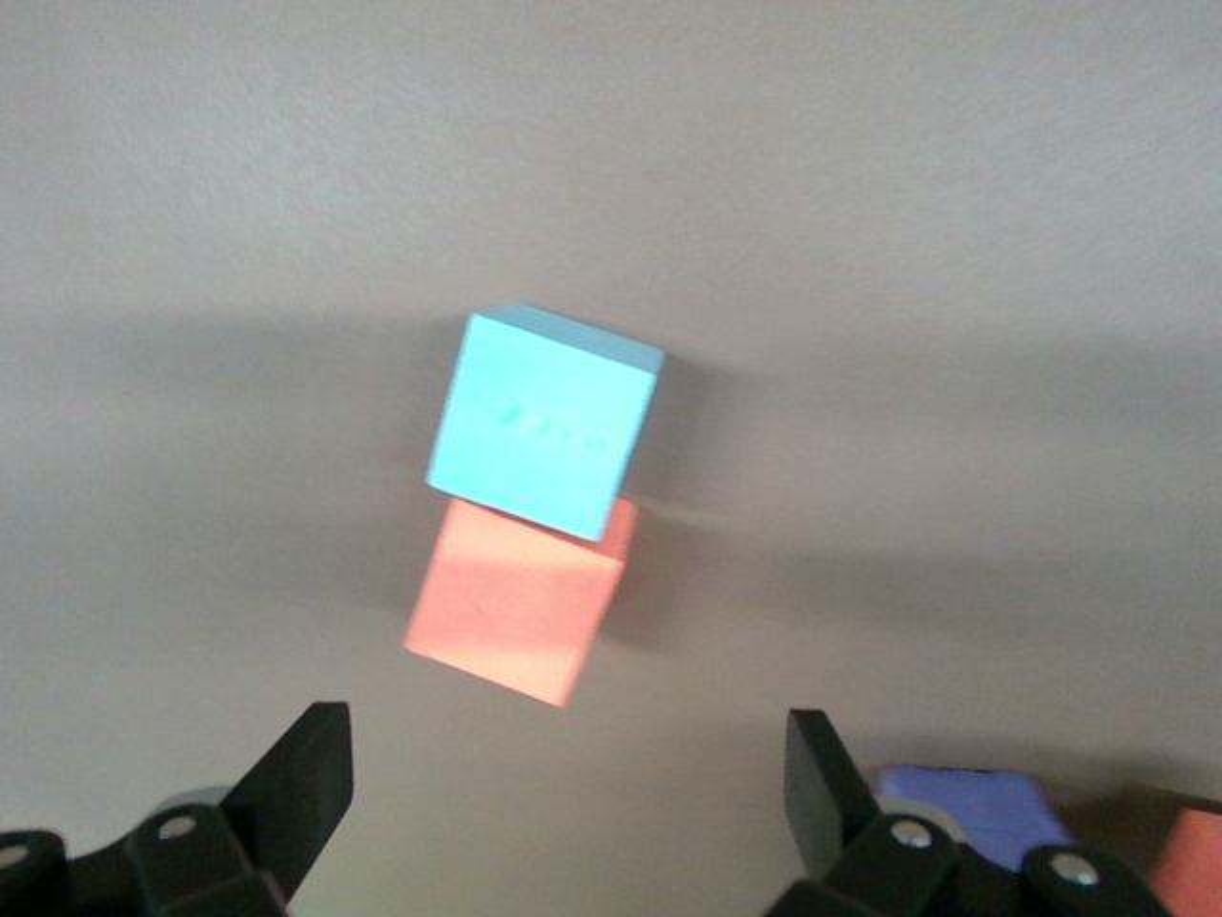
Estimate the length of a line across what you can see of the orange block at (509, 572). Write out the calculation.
Real size ≈ 6.3 cm
Edges: (435, 544), (607, 610)
Apparent size = √((607 - 435)² + (610 - 544)²) = 184 px
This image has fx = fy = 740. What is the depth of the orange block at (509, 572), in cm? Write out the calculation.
Distance from the camera = focal length × real size / apparent size = 740 × 6.3 / 184 = 25.3 cm
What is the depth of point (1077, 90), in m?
0.247
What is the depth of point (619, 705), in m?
0.330
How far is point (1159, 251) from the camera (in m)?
0.258
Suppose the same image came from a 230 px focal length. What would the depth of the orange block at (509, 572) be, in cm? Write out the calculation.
Distance from the camera = focal length × real size / apparent size = 230 × 6.3 / 184 = 7.9 cm
